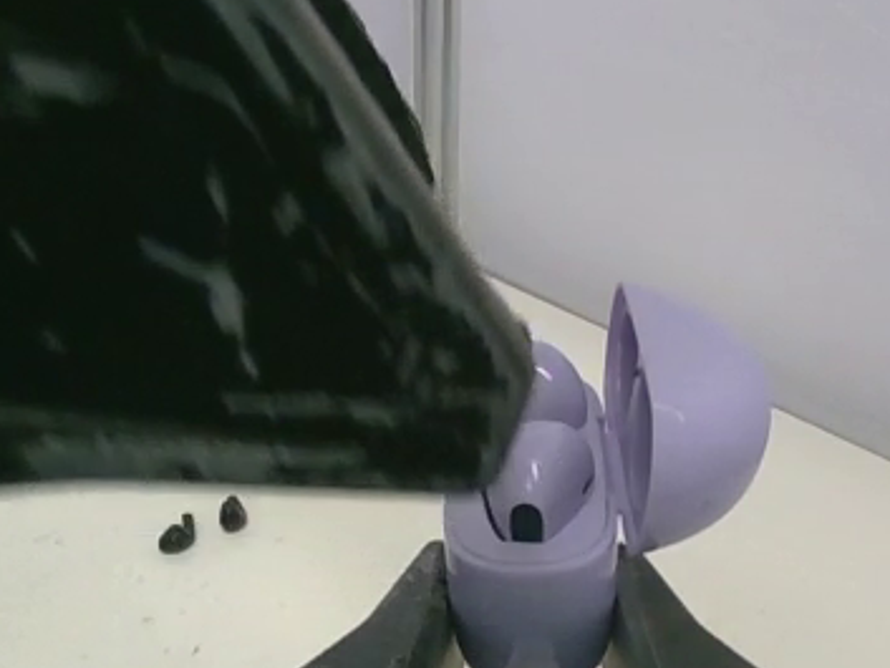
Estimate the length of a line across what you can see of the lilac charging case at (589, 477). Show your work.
Real size ≈ 4.8 cm
Edges: (456, 633), (718, 326)
Size in the image = sqrt((718 - 456)^2 + (633 - 326)^2) = 404 px
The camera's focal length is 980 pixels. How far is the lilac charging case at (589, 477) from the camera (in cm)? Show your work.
Distance = focal length * real size / size in the image = 980 * 4.8 / 404 = 11.6 cm
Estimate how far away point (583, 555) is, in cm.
11.0
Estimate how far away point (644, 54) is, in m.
0.72
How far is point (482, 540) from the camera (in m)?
0.11
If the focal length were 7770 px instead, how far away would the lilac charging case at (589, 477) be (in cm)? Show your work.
Distance = focal length * real size / size in the image = 7770 * 4.8 / 404 = 92.3 cm
